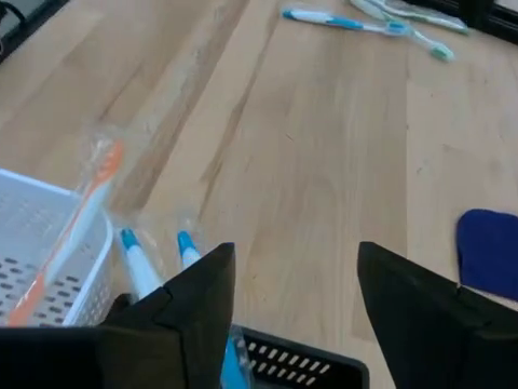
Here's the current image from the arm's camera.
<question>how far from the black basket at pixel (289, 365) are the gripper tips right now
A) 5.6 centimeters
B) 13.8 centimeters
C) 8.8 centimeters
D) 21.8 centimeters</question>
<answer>B</answer>
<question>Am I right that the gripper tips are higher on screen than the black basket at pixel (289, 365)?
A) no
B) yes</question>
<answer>B</answer>
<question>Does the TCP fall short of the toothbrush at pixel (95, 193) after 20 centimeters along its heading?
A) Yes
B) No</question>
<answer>B</answer>
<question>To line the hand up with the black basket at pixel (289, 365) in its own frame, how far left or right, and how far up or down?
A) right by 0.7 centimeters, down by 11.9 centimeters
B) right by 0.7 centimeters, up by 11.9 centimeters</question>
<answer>A</answer>
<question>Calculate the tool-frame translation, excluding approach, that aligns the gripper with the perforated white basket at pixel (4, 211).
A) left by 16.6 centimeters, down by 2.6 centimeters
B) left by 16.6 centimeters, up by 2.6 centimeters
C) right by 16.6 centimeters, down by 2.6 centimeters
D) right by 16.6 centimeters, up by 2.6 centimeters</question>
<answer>A</answer>
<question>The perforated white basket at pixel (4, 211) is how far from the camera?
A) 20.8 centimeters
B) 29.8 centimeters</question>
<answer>A</answer>
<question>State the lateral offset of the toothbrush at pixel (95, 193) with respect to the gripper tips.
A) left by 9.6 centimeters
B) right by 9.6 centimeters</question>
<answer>A</answer>
